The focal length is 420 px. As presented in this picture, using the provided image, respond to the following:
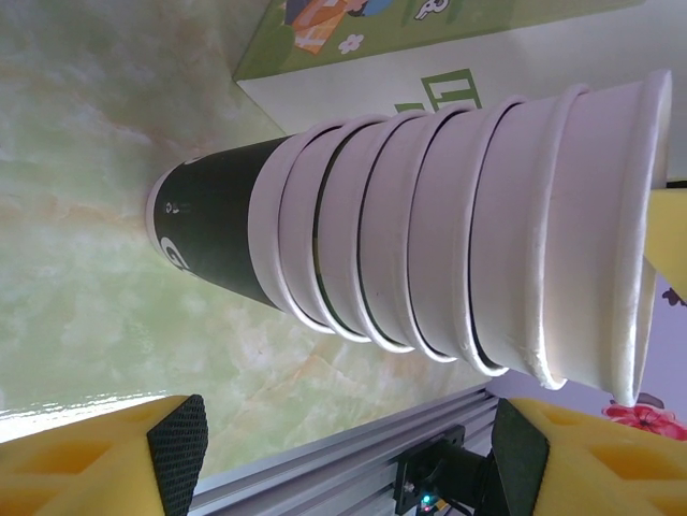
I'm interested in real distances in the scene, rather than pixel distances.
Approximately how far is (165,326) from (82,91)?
123 mm

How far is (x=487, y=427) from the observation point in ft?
2.544

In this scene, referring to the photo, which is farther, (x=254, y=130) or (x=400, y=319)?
(x=254, y=130)

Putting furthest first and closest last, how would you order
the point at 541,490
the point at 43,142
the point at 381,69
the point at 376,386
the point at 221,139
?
the point at 376,386 → the point at 221,139 → the point at 381,69 → the point at 43,142 → the point at 541,490

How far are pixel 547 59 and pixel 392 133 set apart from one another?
100 millimetres

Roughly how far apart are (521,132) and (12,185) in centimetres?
19.2

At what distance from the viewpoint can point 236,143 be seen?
0.855 ft

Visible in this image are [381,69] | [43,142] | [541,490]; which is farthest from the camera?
[381,69]

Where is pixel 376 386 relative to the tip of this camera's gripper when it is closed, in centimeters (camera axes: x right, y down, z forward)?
(3.2, 10.1, 33.5)

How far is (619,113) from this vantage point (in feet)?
0.286

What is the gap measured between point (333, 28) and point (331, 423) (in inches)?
12.03

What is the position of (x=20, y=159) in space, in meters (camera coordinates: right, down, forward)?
(-0.134, -0.041, 0.173)

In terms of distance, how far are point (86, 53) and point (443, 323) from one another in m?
0.197

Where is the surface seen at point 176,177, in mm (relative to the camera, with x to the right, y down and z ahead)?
(-75, -36, 189)

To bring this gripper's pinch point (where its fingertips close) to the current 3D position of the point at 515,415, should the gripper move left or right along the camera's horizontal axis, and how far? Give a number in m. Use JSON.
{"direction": "right", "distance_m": 0.032}

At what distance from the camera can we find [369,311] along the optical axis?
0.387 ft

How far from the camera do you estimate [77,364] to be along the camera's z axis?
19.8 centimetres

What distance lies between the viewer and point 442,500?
575 millimetres

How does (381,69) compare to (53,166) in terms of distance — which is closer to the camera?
(53,166)

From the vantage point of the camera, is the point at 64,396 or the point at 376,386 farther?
the point at 376,386

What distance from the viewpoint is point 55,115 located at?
0.181 meters

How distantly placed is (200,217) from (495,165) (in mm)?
113

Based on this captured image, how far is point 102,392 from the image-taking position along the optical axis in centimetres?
20.9

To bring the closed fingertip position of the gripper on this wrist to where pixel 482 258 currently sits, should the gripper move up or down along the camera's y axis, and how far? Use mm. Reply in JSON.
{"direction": "up", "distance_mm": 30}

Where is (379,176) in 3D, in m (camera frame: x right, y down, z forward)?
(0.010, -0.021, 0.112)

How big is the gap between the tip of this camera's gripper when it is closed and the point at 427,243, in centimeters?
3.9

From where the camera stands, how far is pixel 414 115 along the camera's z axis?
0.416ft
